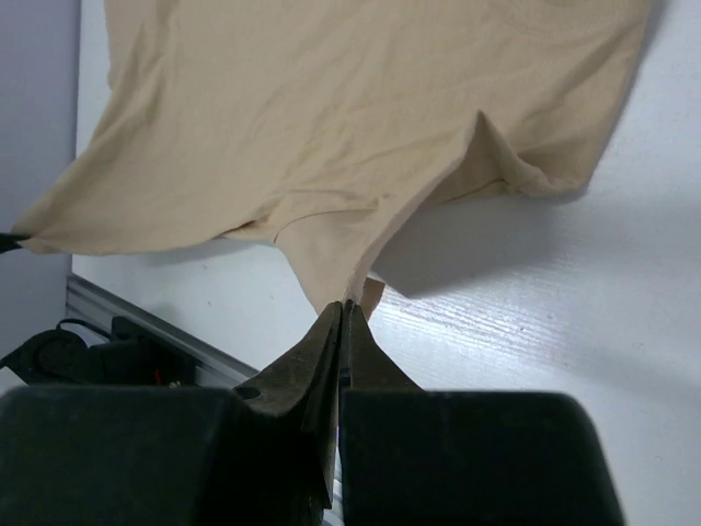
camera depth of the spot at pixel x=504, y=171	246 millimeters
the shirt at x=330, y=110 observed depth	349 millimeters
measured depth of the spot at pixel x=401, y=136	309 millimeters
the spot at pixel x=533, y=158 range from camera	251 millimeters
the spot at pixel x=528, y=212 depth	261 millimeters
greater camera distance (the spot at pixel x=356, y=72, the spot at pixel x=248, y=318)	the spot at pixel x=248, y=318
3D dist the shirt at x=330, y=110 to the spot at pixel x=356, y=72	36 millimeters
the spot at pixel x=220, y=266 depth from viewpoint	459 millimeters
